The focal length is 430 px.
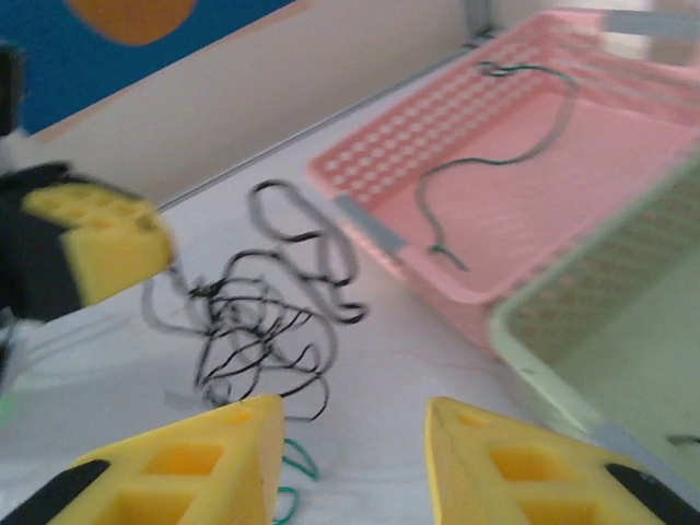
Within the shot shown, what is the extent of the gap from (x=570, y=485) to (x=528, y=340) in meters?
0.181

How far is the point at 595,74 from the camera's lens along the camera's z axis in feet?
1.290

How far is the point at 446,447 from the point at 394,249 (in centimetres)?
18.6

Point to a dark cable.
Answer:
(492, 164)

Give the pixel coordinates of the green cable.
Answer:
(298, 493)

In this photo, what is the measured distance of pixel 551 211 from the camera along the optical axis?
34.0 cm

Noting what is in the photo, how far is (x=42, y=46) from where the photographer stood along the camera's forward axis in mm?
496

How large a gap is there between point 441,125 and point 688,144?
207mm

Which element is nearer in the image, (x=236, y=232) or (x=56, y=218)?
(x=56, y=218)

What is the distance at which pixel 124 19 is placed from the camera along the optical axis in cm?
50.8

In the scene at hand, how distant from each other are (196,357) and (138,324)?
0.322 feet

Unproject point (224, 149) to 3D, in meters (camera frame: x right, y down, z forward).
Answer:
(-0.186, -0.171, 0.649)

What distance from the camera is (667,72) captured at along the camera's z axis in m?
0.342

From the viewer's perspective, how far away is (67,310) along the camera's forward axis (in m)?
0.189

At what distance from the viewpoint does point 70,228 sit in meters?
0.176

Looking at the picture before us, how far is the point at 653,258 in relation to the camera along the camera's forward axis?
255 mm

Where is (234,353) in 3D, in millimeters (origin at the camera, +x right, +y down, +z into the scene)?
(-94, 76, 355)

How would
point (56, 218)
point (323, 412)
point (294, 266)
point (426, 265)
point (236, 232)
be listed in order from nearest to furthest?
point (56, 218)
point (426, 265)
point (323, 412)
point (294, 266)
point (236, 232)

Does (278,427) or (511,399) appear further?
(511,399)
